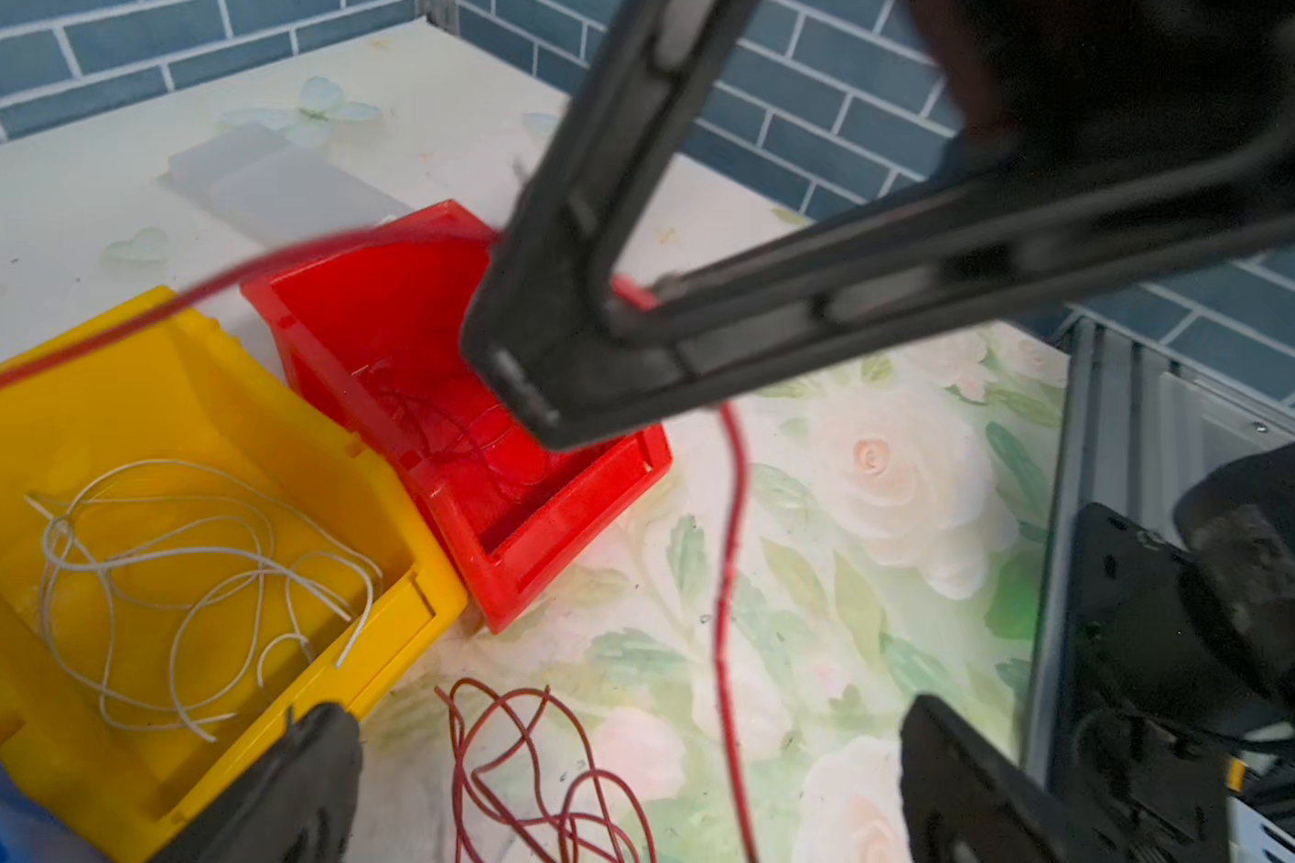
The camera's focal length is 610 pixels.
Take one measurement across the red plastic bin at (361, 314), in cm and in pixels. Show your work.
Actual span ≈ 17.4 cm
Edge pixels: (349, 252), (588, 543)
Apparent span = √((588 - 349)² + (543 - 252)²) = 377 px
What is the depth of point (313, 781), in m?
0.079
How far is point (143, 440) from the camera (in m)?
0.280
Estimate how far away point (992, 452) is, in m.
0.405
